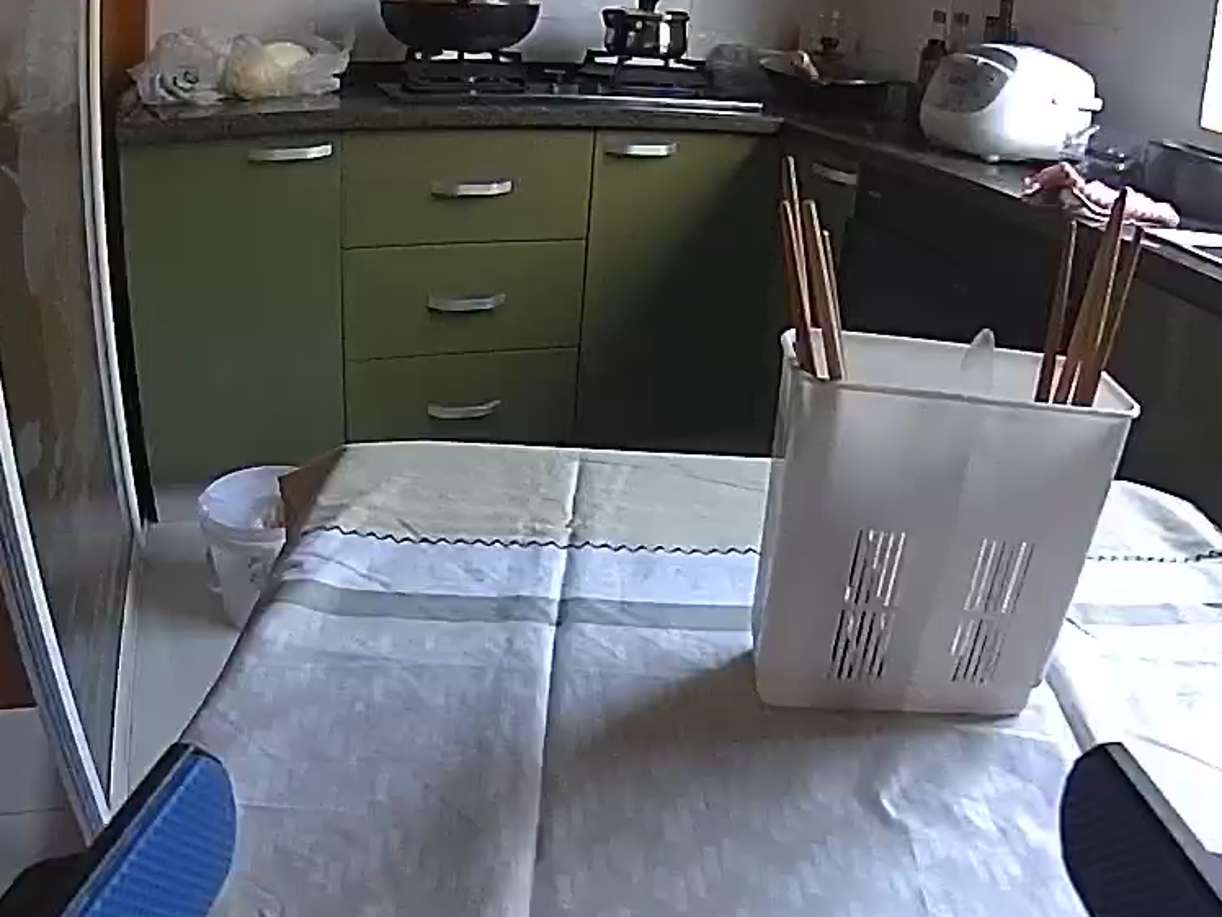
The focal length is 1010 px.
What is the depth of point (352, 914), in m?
0.318
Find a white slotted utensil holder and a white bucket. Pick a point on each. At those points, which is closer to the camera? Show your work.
White slotted utensil holder: pixel (941, 527), depth ≈ 39.4 cm
White bucket: pixel (242, 535), depth ≈ 151.0 cm
Compare the depths: 39.4 < 151.0
Answer: white slotted utensil holder
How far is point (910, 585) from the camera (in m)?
0.408
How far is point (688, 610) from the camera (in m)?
0.509
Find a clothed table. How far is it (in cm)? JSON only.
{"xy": [655, 880], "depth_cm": 34.8}
